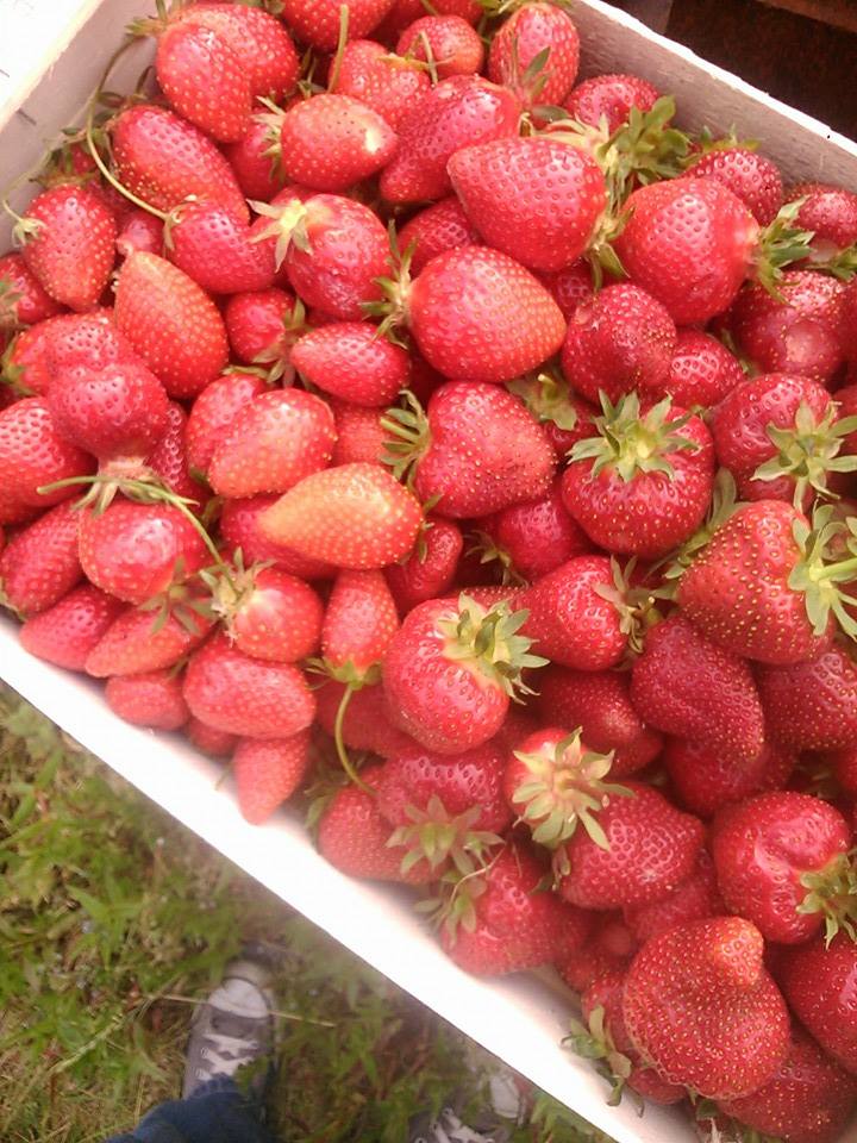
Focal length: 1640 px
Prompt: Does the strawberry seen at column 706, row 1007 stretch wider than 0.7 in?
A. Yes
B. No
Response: A. Yes

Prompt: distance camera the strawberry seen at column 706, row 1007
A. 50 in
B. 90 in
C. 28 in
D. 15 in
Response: D. 15 in

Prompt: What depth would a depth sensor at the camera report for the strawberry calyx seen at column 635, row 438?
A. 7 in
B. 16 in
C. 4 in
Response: B. 16 in

